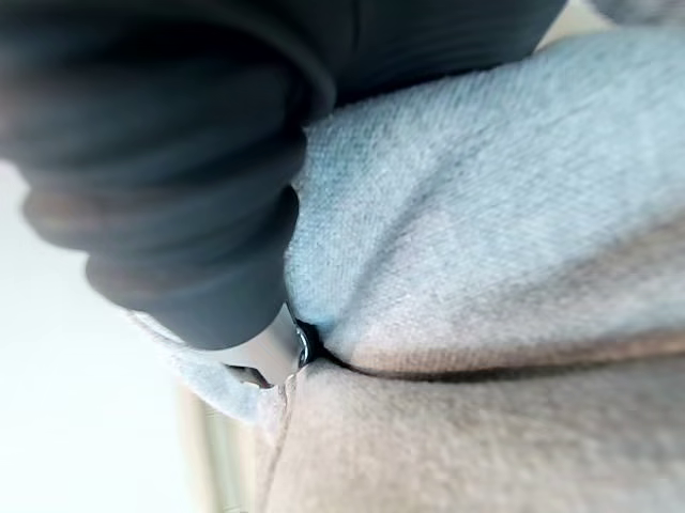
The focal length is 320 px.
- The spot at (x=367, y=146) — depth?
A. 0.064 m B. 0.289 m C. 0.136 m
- A
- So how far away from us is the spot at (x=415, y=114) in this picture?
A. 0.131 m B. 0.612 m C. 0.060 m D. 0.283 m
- C
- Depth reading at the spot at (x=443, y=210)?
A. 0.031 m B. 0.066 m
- B
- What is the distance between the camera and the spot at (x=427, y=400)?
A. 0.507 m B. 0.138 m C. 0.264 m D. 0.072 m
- D
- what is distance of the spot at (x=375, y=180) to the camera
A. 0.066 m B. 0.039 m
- A
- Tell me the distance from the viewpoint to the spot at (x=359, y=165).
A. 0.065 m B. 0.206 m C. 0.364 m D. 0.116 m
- A
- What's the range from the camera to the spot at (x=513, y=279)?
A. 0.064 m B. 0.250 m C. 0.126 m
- A
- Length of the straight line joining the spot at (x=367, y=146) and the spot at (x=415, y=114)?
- 0.010 m
